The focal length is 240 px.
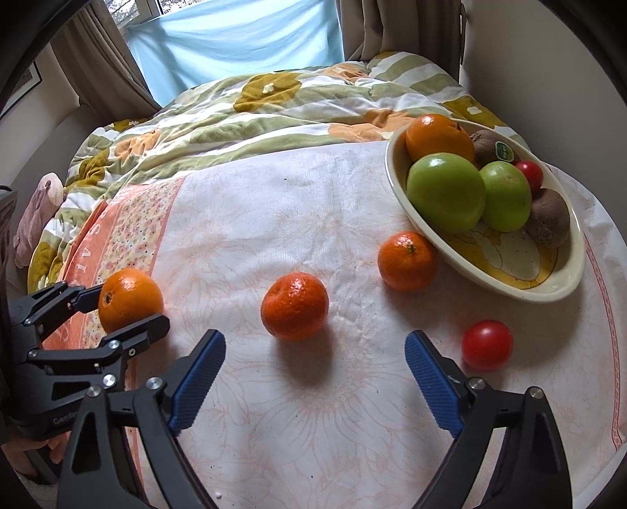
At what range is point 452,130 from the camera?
138mm

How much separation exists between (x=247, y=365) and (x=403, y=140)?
20.8 cm

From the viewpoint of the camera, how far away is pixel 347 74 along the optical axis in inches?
28.64

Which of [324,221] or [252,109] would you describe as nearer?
[324,221]

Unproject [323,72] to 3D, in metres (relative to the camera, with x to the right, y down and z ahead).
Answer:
(0.037, -0.810, 0.752)

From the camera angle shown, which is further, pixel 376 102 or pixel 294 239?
pixel 376 102

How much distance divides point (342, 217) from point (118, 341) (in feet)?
0.57

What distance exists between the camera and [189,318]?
0.16 m

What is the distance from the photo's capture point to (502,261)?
5.42 inches

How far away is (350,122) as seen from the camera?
1.836ft

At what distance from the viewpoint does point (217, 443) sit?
0.11 meters

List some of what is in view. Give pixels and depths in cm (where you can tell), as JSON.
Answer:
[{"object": "fruit bowl", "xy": [564, 290]}, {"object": "towel", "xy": [314, 219], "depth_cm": 18.2}]

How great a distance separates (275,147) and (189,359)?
54.8 cm

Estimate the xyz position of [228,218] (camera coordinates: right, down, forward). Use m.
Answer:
(-0.074, -0.043, 0.197)

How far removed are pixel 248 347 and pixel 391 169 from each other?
0.502ft

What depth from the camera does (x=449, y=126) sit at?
139 mm

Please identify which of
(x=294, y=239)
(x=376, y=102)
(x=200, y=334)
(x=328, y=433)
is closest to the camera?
(x=328, y=433)

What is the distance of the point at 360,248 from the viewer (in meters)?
0.17
